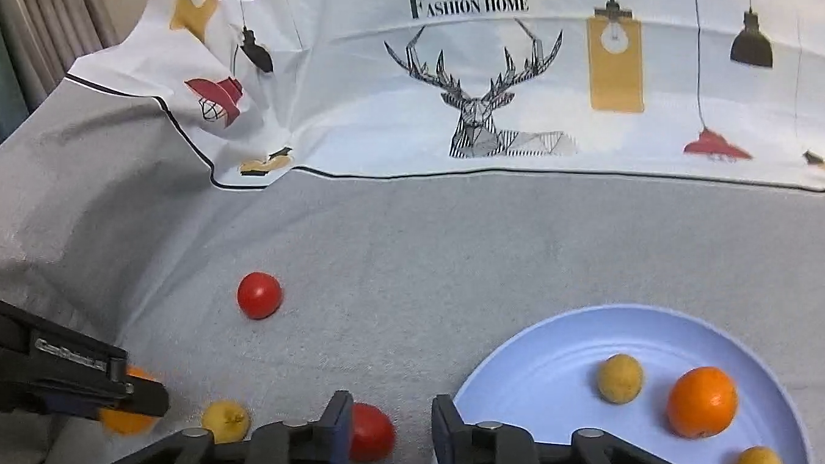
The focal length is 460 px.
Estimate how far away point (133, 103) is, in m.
0.334
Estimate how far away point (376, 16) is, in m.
0.436
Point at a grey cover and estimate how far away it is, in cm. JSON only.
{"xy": [93, 222], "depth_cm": 29.8}
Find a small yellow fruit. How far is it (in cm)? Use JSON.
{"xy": [619, 377], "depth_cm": 21.7}
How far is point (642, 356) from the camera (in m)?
0.235
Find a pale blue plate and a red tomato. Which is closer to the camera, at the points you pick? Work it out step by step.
Pale blue plate: at (535, 382), depth ≈ 24.1 cm
Red tomato: at (260, 291), depth ≈ 30.8 cm
Compare the depths: 24.1 < 30.8
Closer to the camera: pale blue plate
